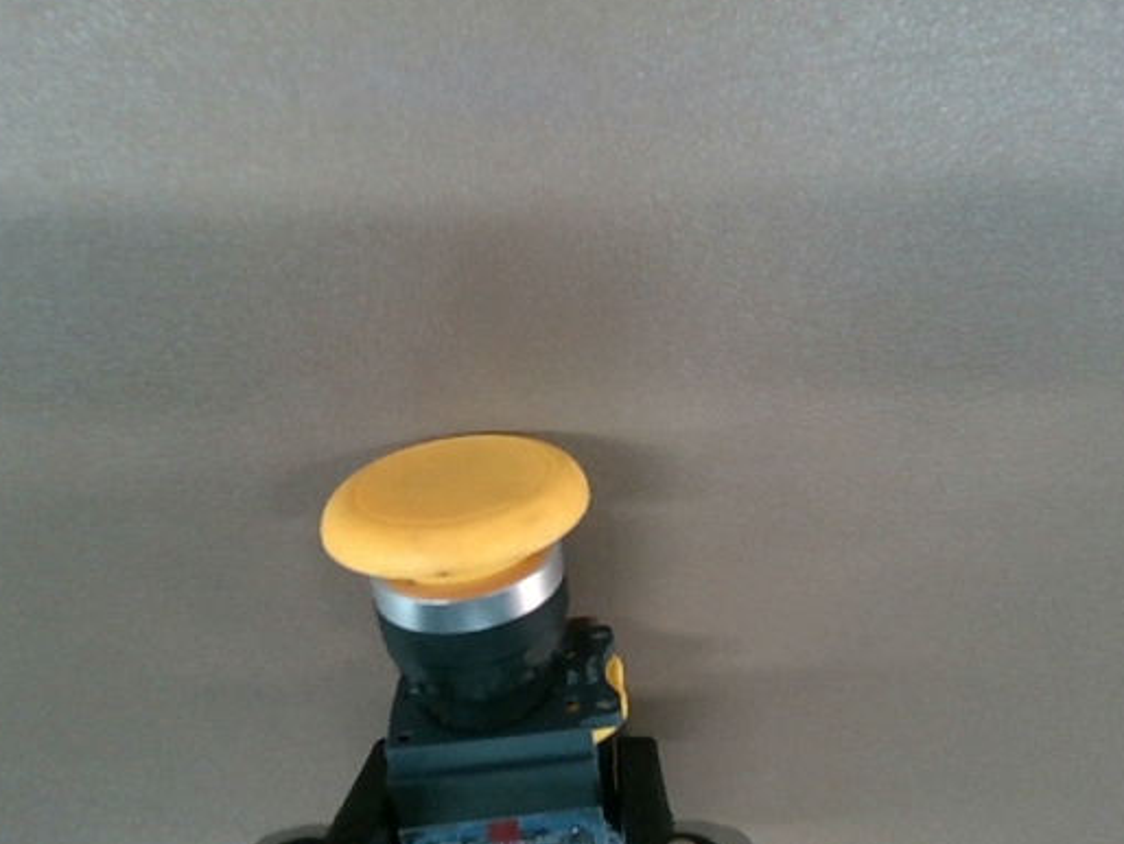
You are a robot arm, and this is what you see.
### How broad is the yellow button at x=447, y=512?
Maybe 3.7 cm.

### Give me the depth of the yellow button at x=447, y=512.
11.7 cm from the camera.

